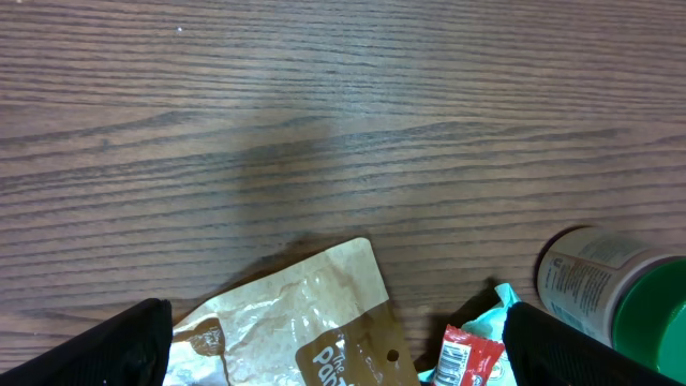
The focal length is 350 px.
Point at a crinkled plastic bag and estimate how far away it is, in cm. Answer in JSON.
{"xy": [301, 328], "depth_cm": 19.7}
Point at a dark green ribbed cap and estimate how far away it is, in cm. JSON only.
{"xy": [649, 326], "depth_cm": 15.3}
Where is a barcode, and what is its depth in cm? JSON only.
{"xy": [453, 359], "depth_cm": 20.1}
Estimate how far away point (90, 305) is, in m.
0.206
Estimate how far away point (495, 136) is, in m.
0.211
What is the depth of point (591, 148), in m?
0.218
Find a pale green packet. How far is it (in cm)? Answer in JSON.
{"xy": [487, 327], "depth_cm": 20.3}
